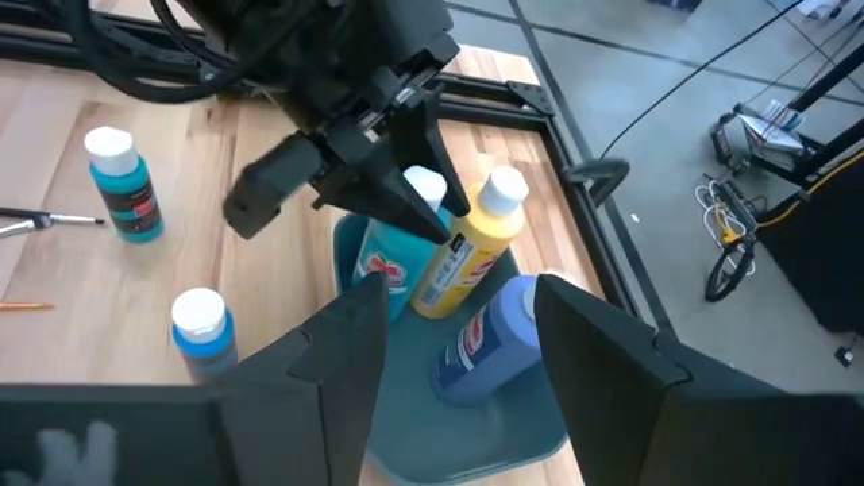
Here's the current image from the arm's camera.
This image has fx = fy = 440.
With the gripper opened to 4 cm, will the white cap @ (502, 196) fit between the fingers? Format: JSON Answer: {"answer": true}
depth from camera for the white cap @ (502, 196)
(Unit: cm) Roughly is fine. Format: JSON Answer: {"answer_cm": 28}
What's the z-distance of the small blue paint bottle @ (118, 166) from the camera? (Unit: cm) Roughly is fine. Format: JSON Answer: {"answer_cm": 29}
